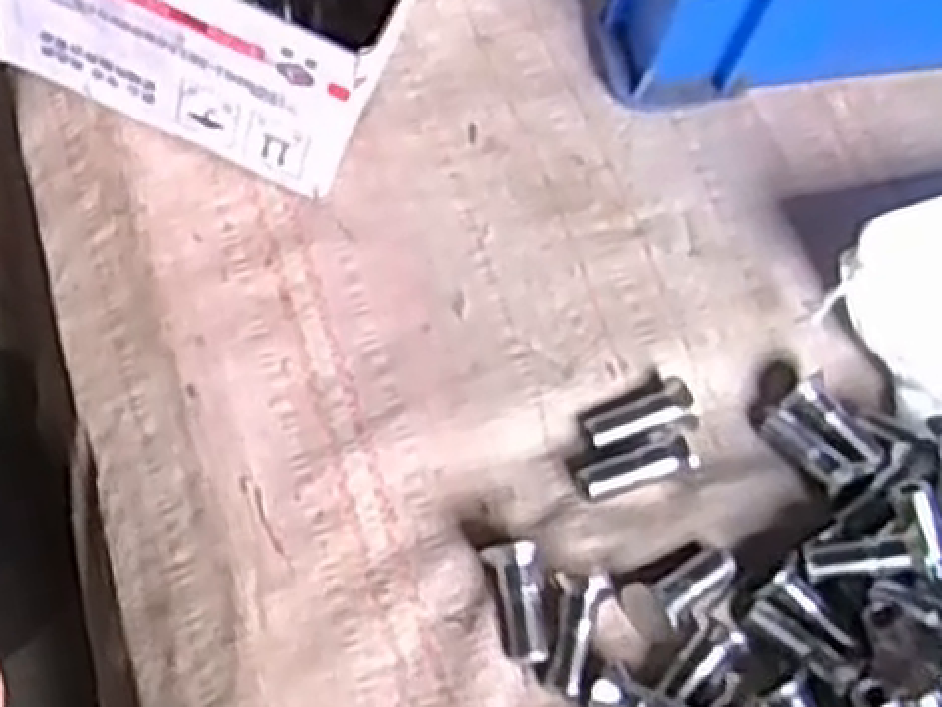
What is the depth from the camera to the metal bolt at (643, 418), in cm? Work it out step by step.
Edges: (577, 429), (693, 395)
Real size across the line of sight ~ 3.9 cm
Apparent size = sqrt((693 - 577)**2 + (429 - 395)**2) = 121 px
Focal length ~ 1450 px
Distance = focal length * real size / apparent size = 1450 * 3.9 / 121 = 46.7 cm
